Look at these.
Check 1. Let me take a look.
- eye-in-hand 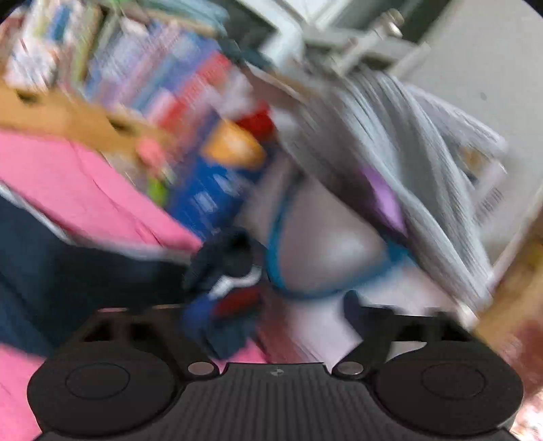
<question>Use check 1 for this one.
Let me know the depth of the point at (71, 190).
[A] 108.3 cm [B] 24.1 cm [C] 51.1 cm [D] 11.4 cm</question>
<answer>[B]</answer>
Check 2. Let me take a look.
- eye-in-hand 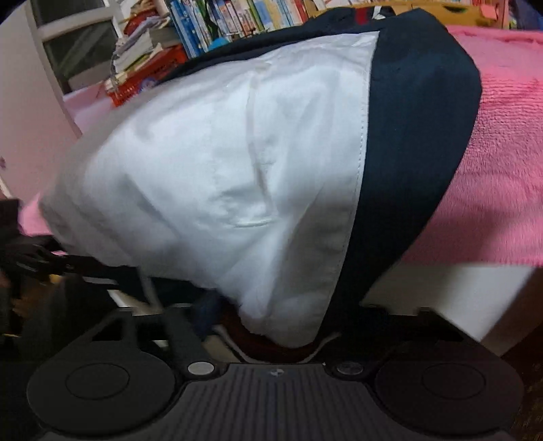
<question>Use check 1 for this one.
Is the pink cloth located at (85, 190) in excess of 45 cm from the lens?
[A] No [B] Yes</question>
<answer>[A]</answer>
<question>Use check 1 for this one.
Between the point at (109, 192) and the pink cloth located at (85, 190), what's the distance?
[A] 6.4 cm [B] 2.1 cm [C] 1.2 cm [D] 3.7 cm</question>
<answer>[D]</answer>
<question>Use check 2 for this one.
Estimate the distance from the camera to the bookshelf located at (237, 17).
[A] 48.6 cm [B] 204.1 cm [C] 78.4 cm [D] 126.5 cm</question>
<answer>[A]</answer>
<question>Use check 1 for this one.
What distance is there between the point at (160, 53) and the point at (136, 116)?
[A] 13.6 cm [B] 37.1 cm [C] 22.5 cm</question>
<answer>[A]</answer>
